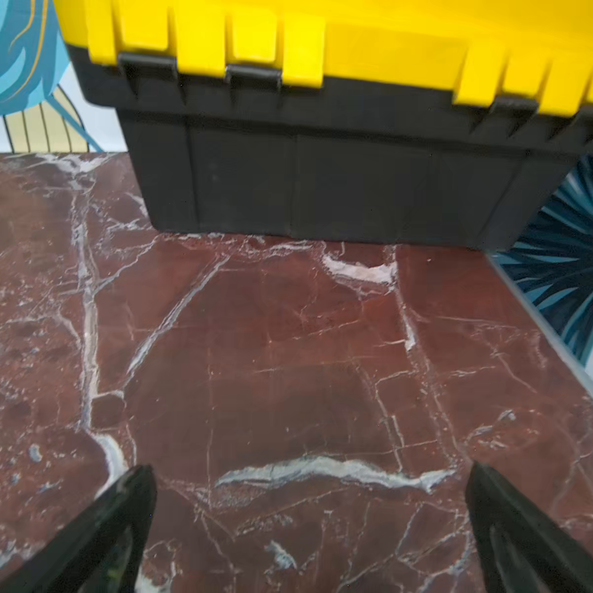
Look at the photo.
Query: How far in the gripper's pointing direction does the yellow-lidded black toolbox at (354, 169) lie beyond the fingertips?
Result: Approx. 0.192 m.
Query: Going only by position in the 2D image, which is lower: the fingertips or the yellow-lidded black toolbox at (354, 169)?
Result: The fingertips.
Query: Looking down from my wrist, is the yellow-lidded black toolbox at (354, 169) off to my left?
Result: No.
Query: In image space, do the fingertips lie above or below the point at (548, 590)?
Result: Above.
